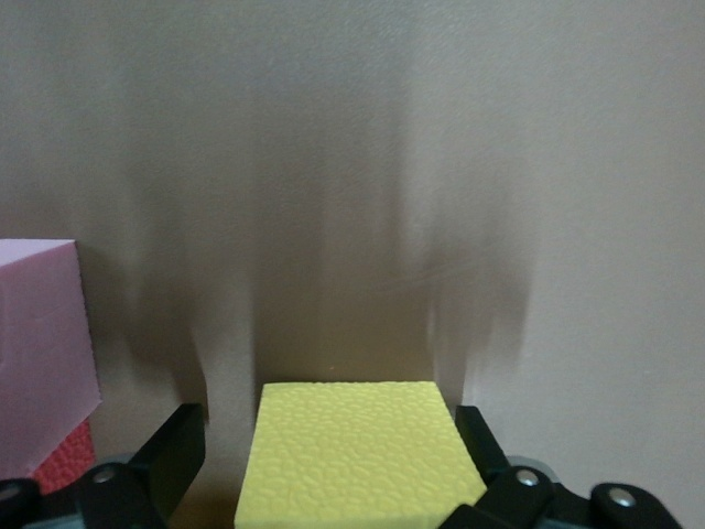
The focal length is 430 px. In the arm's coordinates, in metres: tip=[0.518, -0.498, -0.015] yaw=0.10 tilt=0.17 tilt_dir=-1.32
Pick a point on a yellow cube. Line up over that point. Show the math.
Yellow cube: pixel (358, 452)
Spot straight below the gripper: (329, 430)
Offset right in the image ≈ 0.010 m
Offset up in the image ≈ 0.023 m, after correcting for the viewing angle (in raw pixels, the point is below the landing spot)
Image right, in the arm's axes = (cos(yaw), sin(yaw)) = (cos(0.10), sin(0.10)) = (0.995, 0.100)
Image up, in the arm's axes = (-sin(yaw), cos(yaw)) = (-0.100, 0.995)
Move = offset right × image right + offset up × image up = 0.010 × (0.995, 0.100) + 0.023 × (-0.100, 0.995) = (0.008, 0.024) m
New position = tip + move = (0.518, -0.498) + (0.008, 0.024) = (0.526, -0.474) m
Length of the move = √(0.008² + 0.024²) = 0.025 m
Lined up already (within 0.02 m)? 0.025 ≥ 0.02, so no
